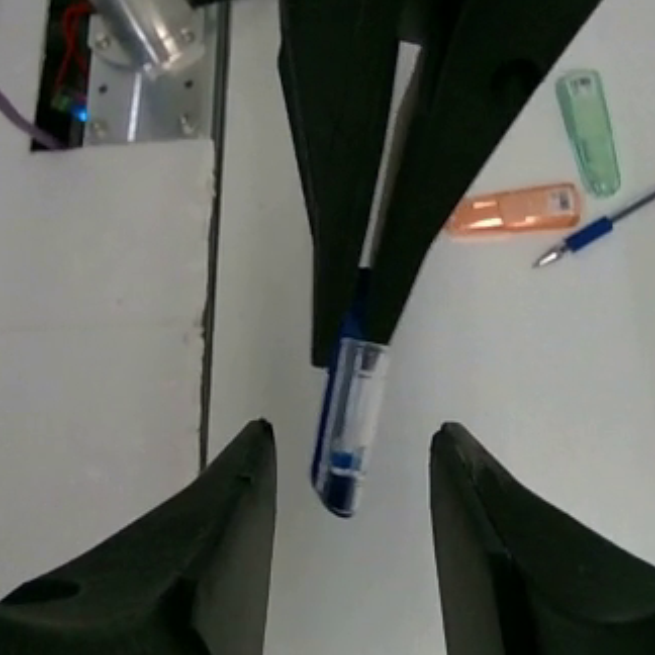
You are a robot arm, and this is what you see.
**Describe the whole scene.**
Black gripper fingers reaching down from the top hold a small clear and blue piece over a pale work surface, while two more black fingers show at the bottom edge. An orange translucent piece, a green translucent piece and a blue-gripped pen lie on the surface at the right. At the top left, a metal mount sits beside a dark opening with a red wire and a small blue light.

**Please determine how far apart the mint-green stub at pixel column 583, row 130 and the orange stub at pixel column 512, row 211 are. Measure in inches. Roughly is fine. Number only.**
3

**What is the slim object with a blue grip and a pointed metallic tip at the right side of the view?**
A pen

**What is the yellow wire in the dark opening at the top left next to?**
The wire there is red, not yellow; it is next to a metal plate

**Which is the more distant of the mint-green stub at pixel column 583, row 130 and the cap at pixel column 350, row 417?**
mint-green stub

